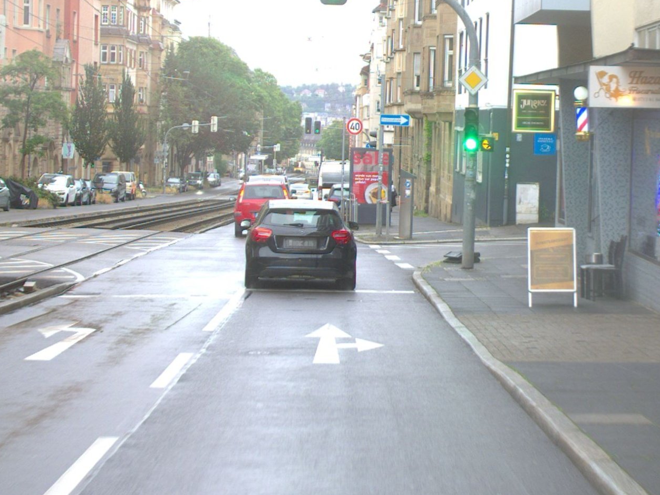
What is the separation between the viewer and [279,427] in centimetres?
1223

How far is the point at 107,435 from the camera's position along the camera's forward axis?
1189 cm

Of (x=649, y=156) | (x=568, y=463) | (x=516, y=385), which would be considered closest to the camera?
(x=568, y=463)

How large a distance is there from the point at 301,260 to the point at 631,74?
25.3ft

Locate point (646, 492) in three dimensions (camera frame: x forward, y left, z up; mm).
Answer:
(8986, -1576, -1211)

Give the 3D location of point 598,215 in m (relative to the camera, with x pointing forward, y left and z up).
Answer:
(29.86, -4.44, 0.52)

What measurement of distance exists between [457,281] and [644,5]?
630cm

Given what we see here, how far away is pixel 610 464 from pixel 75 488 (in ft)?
9.75

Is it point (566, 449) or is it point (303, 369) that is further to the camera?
point (303, 369)

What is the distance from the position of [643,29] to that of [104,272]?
11605mm

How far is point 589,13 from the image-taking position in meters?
26.1

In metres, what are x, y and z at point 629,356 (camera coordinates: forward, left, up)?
(17.49, -2.91, -1.05)

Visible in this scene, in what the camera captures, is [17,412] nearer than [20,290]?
Yes

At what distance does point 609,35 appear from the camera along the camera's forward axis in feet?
83.7

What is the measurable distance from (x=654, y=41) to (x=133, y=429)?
15102mm

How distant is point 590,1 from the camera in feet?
84.1

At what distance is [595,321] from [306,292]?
7.28 m

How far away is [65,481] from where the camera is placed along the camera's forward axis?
9943 mm

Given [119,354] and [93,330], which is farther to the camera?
[93,330]

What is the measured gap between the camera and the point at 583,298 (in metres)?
25.8

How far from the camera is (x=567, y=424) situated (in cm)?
1189

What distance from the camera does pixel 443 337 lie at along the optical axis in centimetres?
1974

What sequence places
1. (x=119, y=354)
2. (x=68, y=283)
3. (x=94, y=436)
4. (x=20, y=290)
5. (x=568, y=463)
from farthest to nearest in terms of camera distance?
(x=68, y=283)
(x=20, y=290)
(x=119, y=354)
(x=94, y=436)
(x=568, y=463)
